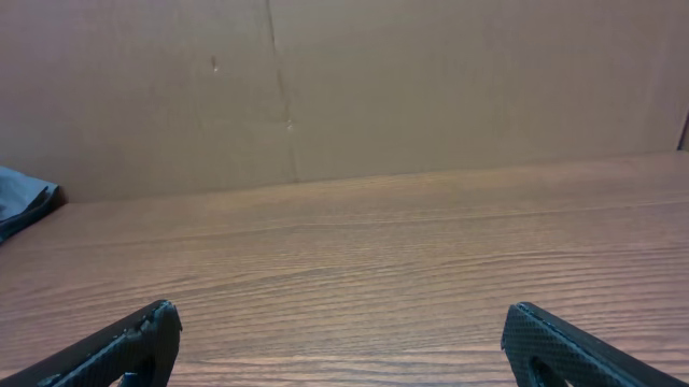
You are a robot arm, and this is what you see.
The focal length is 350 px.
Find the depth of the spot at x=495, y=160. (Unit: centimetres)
~61.9 cm
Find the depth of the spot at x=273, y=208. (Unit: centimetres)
~56.9 cm
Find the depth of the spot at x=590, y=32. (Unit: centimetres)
~52.7 cm
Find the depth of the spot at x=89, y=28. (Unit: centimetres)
~53.2 cm
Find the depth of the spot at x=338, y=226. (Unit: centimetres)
~49.5 cm
